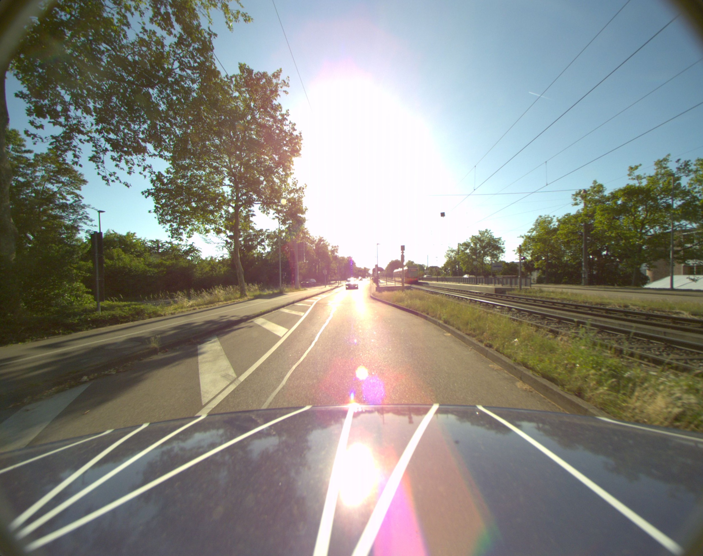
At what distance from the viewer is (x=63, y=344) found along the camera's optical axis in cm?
648

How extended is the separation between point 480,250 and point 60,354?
2441 inches

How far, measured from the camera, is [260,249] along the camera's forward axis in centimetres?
3906

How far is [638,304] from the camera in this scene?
9797mm

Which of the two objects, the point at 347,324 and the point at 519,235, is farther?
the point at 519,235

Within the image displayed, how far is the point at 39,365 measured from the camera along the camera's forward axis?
16.1 ft

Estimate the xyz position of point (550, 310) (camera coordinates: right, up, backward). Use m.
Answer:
(8.03, -1.20, -10.04)

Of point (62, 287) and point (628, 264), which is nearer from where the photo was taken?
point (62, 287)

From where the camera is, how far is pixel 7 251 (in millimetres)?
6322

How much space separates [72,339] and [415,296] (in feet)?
43.3

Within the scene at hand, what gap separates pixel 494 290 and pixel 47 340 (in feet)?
75.7

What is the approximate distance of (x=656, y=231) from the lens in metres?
28.0

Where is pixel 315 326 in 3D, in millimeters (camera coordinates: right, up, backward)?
(-1328, -1621, -8794)

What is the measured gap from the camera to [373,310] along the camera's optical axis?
39.6ft

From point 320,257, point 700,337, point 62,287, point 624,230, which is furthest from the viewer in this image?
point 320,257

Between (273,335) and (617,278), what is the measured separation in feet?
162

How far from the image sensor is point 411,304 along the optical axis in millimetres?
11078

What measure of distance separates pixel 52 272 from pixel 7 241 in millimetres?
1209

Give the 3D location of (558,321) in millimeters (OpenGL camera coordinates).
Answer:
(6314, -1261, -7600)

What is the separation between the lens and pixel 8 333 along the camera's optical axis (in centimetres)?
606

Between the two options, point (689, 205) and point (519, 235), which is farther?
point (519, 235)

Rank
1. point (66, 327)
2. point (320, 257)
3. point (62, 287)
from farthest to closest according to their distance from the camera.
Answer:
point (320, 257) > point (62, 287) > point (66, 327)

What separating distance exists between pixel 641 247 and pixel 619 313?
29.8 m
